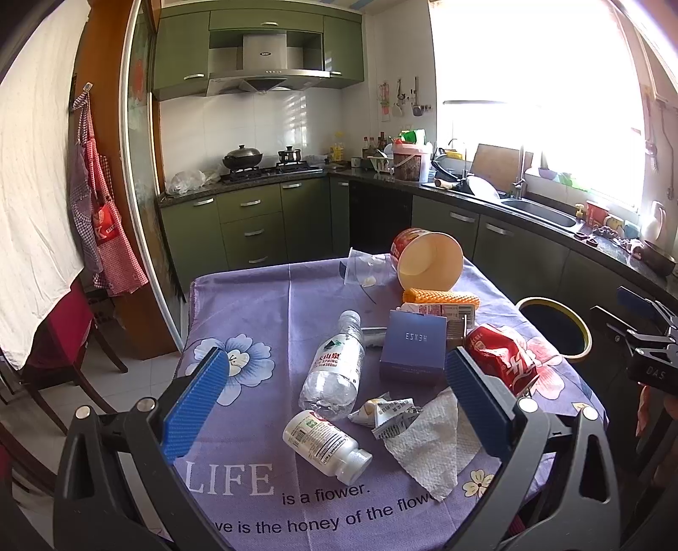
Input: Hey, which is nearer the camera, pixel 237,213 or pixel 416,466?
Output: That would be pixel 416,466.
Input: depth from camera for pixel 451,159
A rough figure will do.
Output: About 1483 mm from the camera.
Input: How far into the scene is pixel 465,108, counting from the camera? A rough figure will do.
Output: 1331 mm, roughly.
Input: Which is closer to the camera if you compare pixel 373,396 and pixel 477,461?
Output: Pixel 477,461 is the nearer one.
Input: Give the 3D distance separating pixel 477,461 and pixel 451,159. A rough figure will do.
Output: It's about 1730 mm.
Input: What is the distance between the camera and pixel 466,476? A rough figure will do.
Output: It's about 187 mm away.
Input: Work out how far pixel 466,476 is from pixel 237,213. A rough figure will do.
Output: I get 1823 mm.
